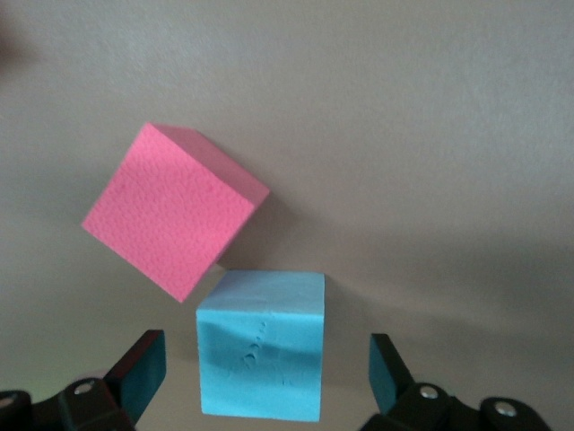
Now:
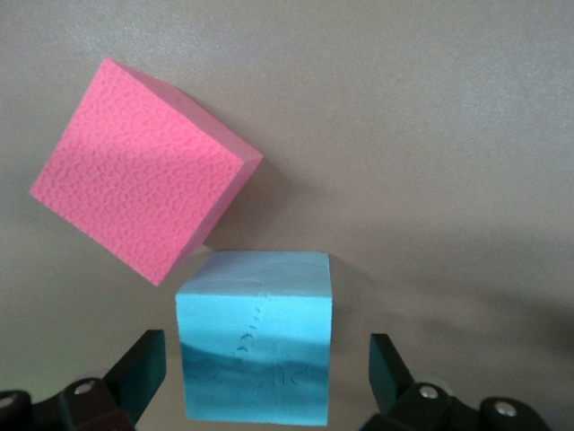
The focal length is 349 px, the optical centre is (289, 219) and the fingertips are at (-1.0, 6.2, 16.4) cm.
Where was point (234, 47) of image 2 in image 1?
[247, 99]
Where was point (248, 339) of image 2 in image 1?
[255, 348]
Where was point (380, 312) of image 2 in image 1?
[370, 327]
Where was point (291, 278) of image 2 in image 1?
[291, 298]
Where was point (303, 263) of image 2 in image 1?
[302, 283]
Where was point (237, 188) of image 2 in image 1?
[247, 220]
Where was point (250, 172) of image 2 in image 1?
[259, 205]
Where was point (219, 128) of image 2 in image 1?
[234, 171]
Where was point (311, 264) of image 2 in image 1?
[309, 284]
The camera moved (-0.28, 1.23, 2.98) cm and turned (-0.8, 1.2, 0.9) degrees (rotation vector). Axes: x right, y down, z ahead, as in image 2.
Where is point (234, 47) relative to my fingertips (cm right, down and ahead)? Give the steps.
Match in image 1: (247, 99)
Lens distortion: small
With the camera's turn undone = (247, 99) rotated by (0.8, -1.2, -0.9) degrees = (237, 94)
Disparity in y = 94 - 47 = 47 px
Pixels from centre = 94 - 219 = -125 px
Depth = (focal length × move down - pixels from centre × move ahead) / disparity = (349 × 1.23 - (-125) × 2.98) / 47 = (429.27 - (-372.5)) / 47 = 801.77 / 47 = 17.1 cm
Right of the camera = (x - centre x) × depth / focal length = (234 - 289) × 17.1 / 349 = -2.7 cm
Down from the camera = (y - centre y) × depth / focal length = (47 - 219) × 17.1 / 349 = -8.4 cm
From the fingertips = (right, down, depth) - fingertips = (-2.7, -8.4, 17.1) - (-1.0, 6.2, 16.4) = (-1.7, -14.6, 0.7) cm
Would closing now pinch that exact spot? no
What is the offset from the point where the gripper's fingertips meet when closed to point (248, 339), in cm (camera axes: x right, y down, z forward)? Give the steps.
Match in image 1: (255, 348)
Lens distortion: small
With the camera's turn undone = (255, 348) rotated by (0.8, -1.2, -0.9) degrees = (250, 343)
Disparity in y = 343 - 339 = 4 px, too small to triangulate
Estimated depth ≈ 13.3 cm
Right of the camera = (x - centre x) × depth / focal length = (248 - 289) × 13.3 / 349 = -1.6 cm
Down from the camera = (y - centre y) × depth / focal length = (339 - 219) × 13.3 / 349 = 4.6 cm
From the fingertips = (right, down, depth) - fingertips = (-1.6, 4.6, 13.3) - (-1.0, 6.2, 16.4) = (-0.6, -1.6, -3.1) cm
Would closing now pinch that exact spot? no
